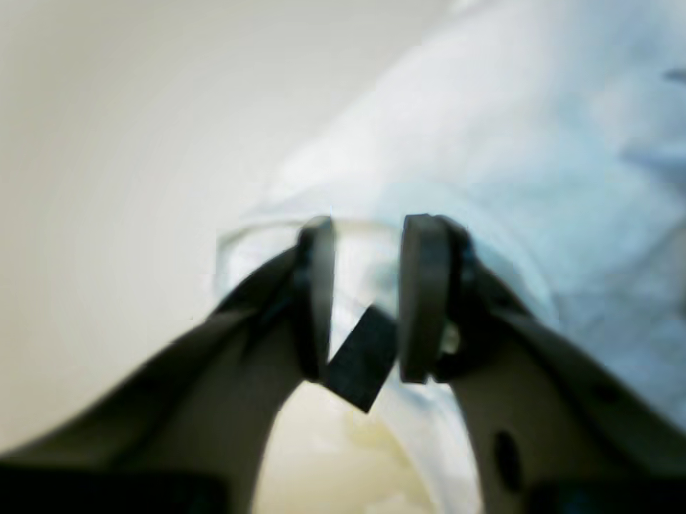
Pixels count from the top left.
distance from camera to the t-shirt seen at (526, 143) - 7.1 inches
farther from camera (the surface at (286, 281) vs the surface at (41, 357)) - The surface at (41, 357)
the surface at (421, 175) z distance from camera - 7.7 inches
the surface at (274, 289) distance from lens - 3.6 inches
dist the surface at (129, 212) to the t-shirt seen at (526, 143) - 8.4 inches
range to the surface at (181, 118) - 8.6 inches
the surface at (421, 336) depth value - 3.6 inches
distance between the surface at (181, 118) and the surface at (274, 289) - 6.5 inches
